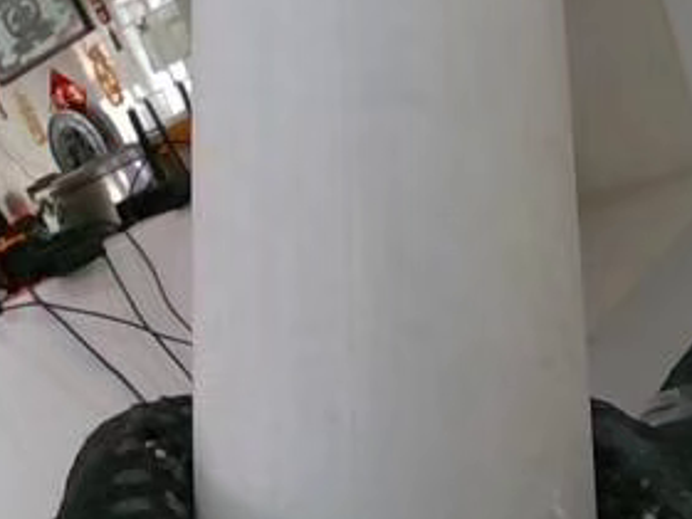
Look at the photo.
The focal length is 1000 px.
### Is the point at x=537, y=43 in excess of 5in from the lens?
No.

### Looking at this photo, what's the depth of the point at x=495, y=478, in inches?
2.7in.

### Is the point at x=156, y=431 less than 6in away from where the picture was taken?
Yes.

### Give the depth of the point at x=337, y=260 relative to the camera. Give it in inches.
2.8in.

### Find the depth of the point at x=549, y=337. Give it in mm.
74mm.

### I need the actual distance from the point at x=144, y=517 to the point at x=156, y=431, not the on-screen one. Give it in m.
0.012m.

